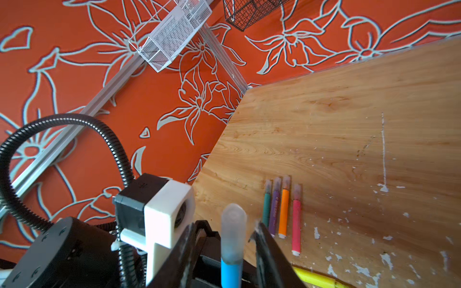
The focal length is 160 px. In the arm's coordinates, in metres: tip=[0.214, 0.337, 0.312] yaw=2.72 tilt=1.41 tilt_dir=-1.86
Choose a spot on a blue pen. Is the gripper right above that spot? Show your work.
Blue pen: at (229, 248)
Where the gripper would land: (234, 237)
Error right in the image ≈ -0.009 m
Error up in the image ≈ -0.003 m
Image right, in the arm's axes = (cos(yaw), sin(yaw)) = (cos(2.72), sin(2.72)) = (-0.912, 0.409)
Image up, in the arm's axes = (-sin(yaw), cos(yaw)) = (-0.409, -0.912)
Move = error right * image right + error up * image up = -0.009 * (-0.912, 0.409) + (-0.003) * (-0.409, -0.912) = (0.009, -0.001) m
Target = tip + move = (0.214, 0.337) + (0.009, -0.001) = (0.223, 0.336) m
Length of the move = sqrt(0.009^2 + (-0.001)^2) = 0.009 m
Lined up (within 0.02 m)? 0.009 < 0.02, so yes
